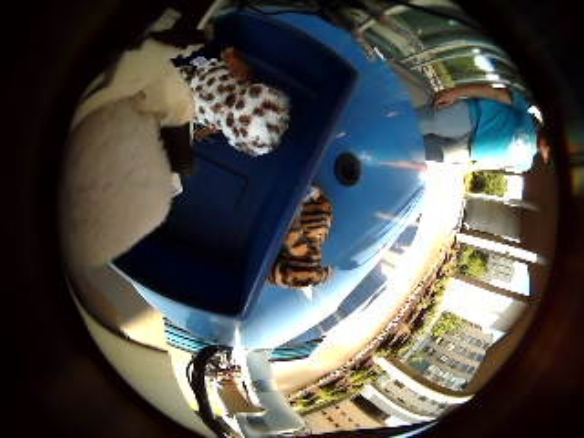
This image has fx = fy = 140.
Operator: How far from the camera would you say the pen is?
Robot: I can't spot any pen.
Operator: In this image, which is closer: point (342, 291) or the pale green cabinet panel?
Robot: I can't see the pale green cabinet panel here.
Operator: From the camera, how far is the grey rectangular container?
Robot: I don't see a grey rectangular container.
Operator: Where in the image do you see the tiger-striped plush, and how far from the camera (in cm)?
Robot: (302, 241), 16 centimetres
